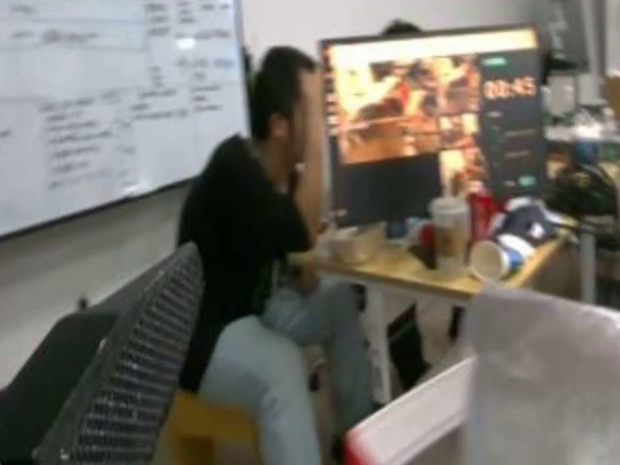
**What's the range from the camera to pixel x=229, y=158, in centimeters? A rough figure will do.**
Close to 163 cm.

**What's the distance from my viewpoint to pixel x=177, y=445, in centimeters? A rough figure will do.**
It's 194 cm away.

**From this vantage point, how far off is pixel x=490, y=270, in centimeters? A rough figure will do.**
It's about 123 cm away.

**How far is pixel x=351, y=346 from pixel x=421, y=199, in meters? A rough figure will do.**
Estimated: 0.69 m.

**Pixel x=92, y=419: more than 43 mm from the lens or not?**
Yes

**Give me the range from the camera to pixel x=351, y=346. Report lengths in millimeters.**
I'd say 1908 mm.

